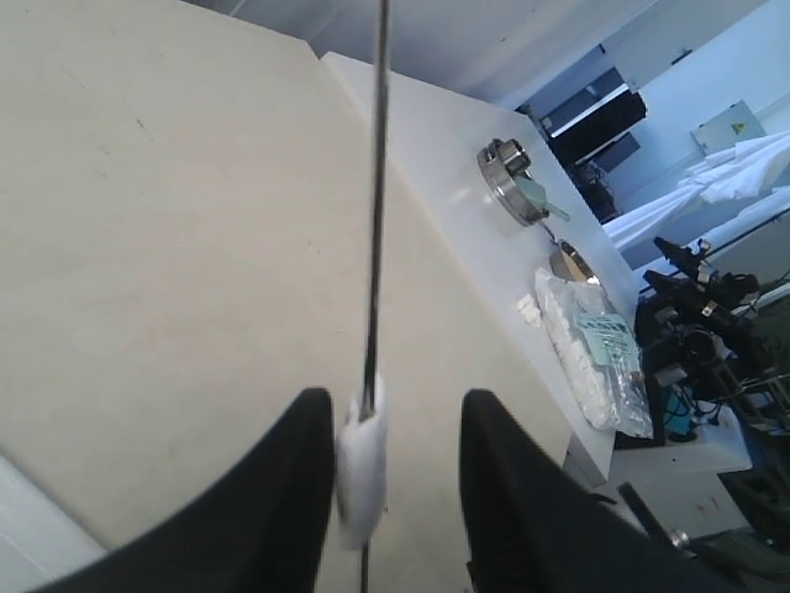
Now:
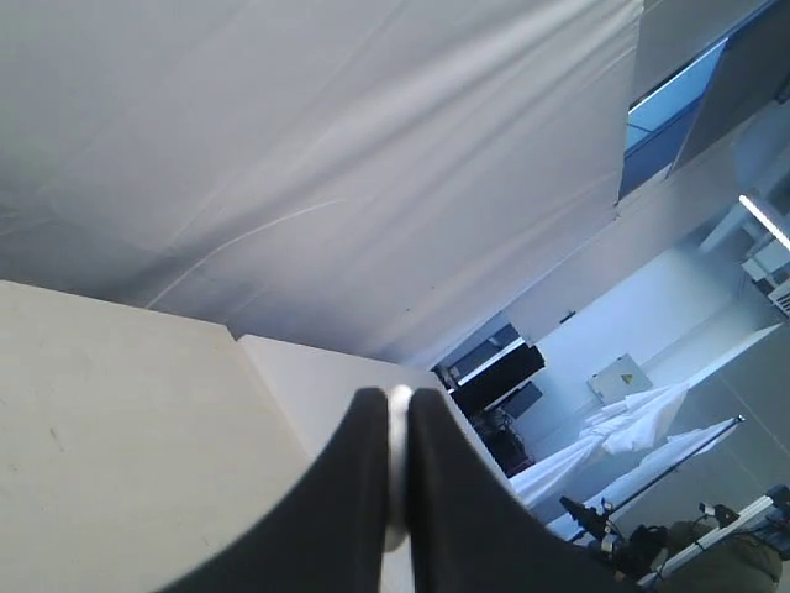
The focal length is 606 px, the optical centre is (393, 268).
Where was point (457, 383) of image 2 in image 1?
[549, 135]
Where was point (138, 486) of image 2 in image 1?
[235, 184]
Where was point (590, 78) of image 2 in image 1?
out of view
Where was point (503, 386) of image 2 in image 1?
[597, 139]
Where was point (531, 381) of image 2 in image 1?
[629, 132]
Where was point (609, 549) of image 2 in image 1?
[705, 280]
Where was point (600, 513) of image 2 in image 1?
[695, 253]
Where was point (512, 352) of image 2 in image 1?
[612, 102]
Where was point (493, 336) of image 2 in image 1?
[591, 84]
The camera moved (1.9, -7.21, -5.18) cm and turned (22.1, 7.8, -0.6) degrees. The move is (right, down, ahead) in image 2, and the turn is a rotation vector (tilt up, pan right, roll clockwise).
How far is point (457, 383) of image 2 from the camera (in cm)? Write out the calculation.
Match in image 1: (549, 135)
Lens distortion: small
With the camera's turn undone = (549, 135) rotated by (-22.1, -7.8, 0.6) degrees = (462, 374)
Parallax in y = 374 - 383 = -9 px, too small to triangulate
Estimated depth ~ 535.4 cm
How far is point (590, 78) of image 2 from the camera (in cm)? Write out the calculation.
Match in image 1: out of view, so can't triangulate
Estimated depth ~ 131.8 cm
